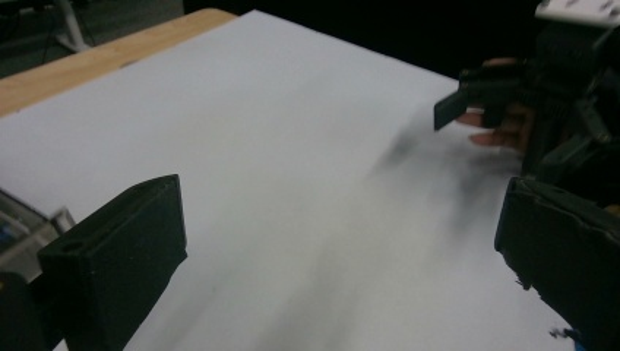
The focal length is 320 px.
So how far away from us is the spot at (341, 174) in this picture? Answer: The distance between the lens and the spot at (341, 174) is 30.9 cm.
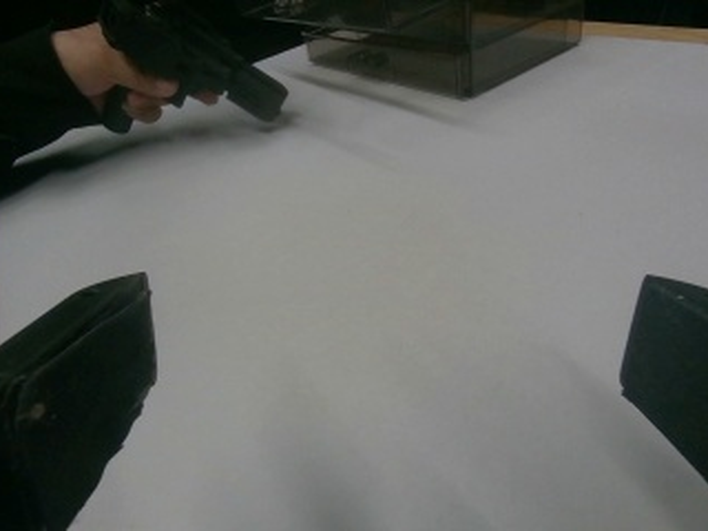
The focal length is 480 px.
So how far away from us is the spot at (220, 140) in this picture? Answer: The distance between the lens and the spot at (220, 140) is 38.8 cm.
